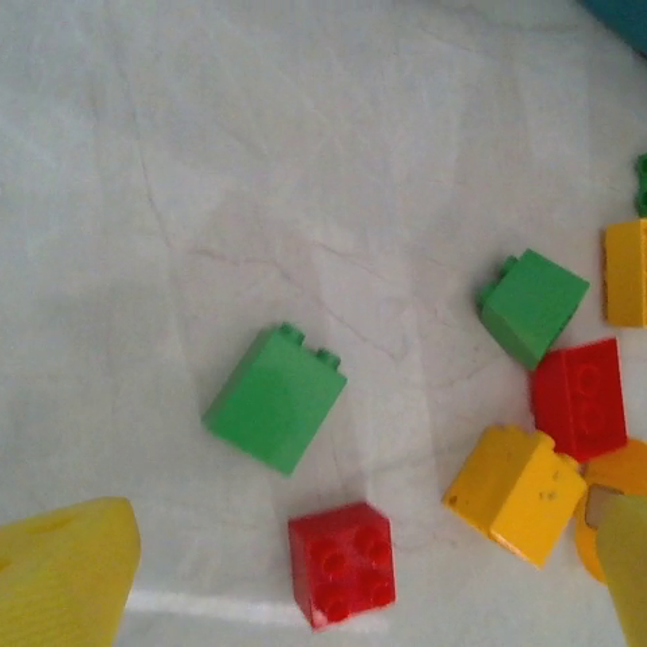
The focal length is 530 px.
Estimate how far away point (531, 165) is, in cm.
23.3
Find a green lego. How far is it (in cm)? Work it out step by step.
Location: (272, 399)
Opposite edges: (243, 451), (307, 346)
Span in the image = √((307 - 243)² + (451 - 346)²) = 123 px
Actual span ≈ 3.9 cm
Distance from the camera = focal length × actual span / span in the image = 530 × 3.9 / 123 = 16.8 cm
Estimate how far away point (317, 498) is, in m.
0.194
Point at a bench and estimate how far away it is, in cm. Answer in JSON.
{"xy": [101, 202], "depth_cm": 16.3}
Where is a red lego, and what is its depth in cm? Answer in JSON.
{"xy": [340, 564], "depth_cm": 17.4}
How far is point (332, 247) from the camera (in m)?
0.194
